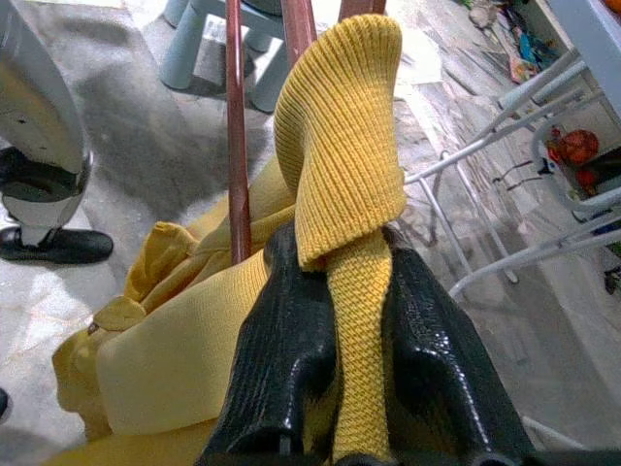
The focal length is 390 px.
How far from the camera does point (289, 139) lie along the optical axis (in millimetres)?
79

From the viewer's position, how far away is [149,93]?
98.0cm

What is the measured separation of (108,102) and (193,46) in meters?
0.239

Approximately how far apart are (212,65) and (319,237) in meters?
1.177

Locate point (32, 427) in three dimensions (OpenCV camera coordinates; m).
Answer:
(-0.439, 0.316, 0.632)

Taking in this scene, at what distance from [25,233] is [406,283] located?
75.7 cm

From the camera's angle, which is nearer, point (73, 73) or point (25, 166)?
point (25, 166)

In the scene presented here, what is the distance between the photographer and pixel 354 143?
2.55 inches

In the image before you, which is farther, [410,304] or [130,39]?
[130,39]

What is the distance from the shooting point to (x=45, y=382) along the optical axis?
66.1cm

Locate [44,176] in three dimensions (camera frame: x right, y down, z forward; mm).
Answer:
(-273, -53, 408)

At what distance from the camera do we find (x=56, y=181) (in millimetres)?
417

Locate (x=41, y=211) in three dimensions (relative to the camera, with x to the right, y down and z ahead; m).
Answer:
(-0.330, -0.021, 0.487)

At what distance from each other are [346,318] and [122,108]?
1.019m

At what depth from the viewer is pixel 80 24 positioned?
960mm

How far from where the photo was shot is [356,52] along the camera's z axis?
0.211ft

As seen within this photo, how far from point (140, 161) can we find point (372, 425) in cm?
94.6

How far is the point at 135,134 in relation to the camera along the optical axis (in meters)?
0.921

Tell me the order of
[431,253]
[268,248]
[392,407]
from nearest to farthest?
1. [392,407]
2. [268,248]
3. [431,253]

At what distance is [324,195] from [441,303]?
25 millimetres

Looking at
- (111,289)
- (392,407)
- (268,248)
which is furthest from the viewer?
(111,289)

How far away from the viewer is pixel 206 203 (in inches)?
36.94

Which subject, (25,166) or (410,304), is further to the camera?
(25,166)
